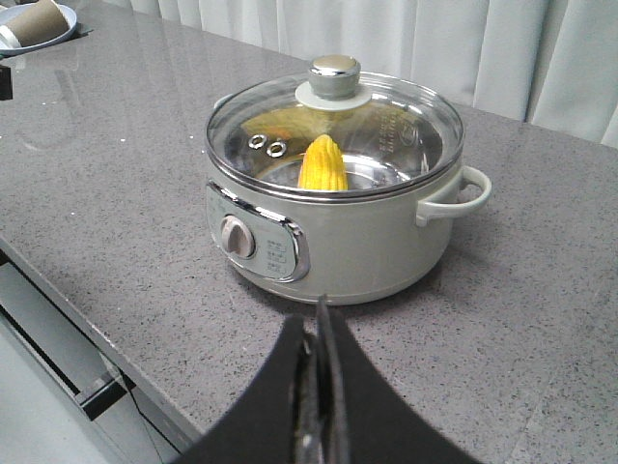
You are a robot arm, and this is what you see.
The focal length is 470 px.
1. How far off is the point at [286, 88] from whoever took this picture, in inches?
19.5 in.
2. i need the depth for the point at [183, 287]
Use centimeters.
47.5 cm.
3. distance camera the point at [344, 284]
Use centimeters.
40.1 cm.
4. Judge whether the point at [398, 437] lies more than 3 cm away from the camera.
Yep.
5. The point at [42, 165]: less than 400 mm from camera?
Nope.
